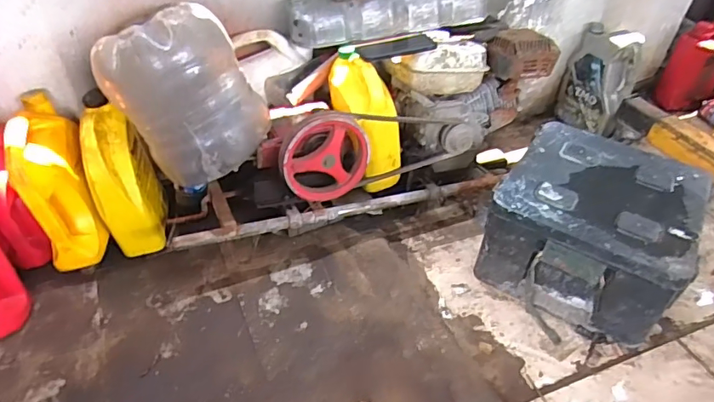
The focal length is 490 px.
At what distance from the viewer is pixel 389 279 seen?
106.5 centimetres

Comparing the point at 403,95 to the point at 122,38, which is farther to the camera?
the point at 403,95

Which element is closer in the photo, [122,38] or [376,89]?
[122,38]

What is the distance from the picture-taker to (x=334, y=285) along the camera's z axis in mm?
1062

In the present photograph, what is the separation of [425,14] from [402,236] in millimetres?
515

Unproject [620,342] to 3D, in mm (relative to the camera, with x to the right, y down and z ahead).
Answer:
(528, 284, 973)

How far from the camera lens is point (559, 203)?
38.07 inches

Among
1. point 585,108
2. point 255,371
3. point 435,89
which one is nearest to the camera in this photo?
point 255,371

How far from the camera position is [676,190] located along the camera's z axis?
1023mm

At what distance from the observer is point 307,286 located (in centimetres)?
106.3

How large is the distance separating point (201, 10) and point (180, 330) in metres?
0.604

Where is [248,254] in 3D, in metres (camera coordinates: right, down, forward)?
(-0.233, 0.115, 1.070)

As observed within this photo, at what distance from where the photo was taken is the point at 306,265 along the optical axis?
1114 mm

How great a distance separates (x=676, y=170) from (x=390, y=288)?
67.9 cm

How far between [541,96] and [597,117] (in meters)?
0.193

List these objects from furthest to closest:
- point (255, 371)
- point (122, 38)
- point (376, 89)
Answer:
point (376, 89), point (255, 371), point (122, 38)

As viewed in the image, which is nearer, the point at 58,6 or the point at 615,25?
the point at 58,6

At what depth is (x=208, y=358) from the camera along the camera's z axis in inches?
36.85

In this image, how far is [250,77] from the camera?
111.6 centimetres

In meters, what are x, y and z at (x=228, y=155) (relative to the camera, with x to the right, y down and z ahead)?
(-0.245, -0.087, 0.952)

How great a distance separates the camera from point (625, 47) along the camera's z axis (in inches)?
52.86

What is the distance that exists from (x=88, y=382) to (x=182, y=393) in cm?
17.2

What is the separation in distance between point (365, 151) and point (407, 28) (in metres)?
0.308
